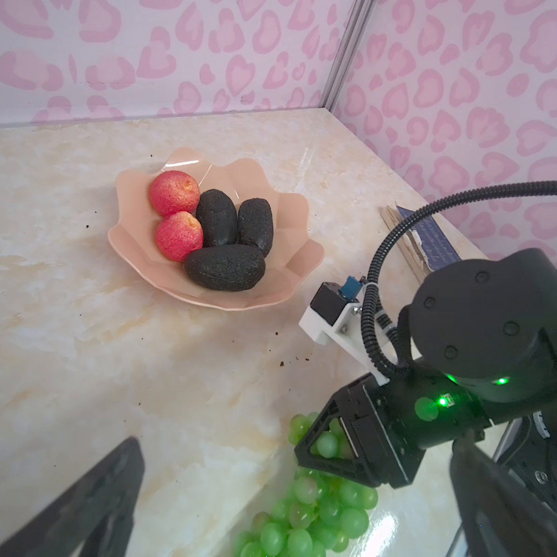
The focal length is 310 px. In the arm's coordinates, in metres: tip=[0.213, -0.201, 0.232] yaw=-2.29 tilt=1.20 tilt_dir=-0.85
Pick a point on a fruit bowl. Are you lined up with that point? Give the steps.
Fruit bowl: at (294, 258)
Where the gripper would land if lowered straight down: (204, 529)
Offset right in the image ~ 0.066 m
Offset up in the image ~ 0.269 m
Image right, in the arm's axes = (cos(yaw), sin(yaw)) = (cos(-2.29), sin(-2.29)) = (-0.659, -0.752)
Image up, in the arm's axes = (-sin(yaw), cos(yaw)) = (0.752, -0.659)
Move = offset right * image right + offset up * image up = 0.066 * (-0.659, -0.752) + 0.269 * (0.752, -0.659) = (0.159, -0.227) m
Goal = tip + move = (0.213, -0.201) + (0.159, -0.227) = (0.372, -0.428) m
Length of the move = sqrt(0.159**2 + (-0.227)**2) = 0.277 m
Lined up (within 0.02 m)? 0.277 >= 0.02, so no
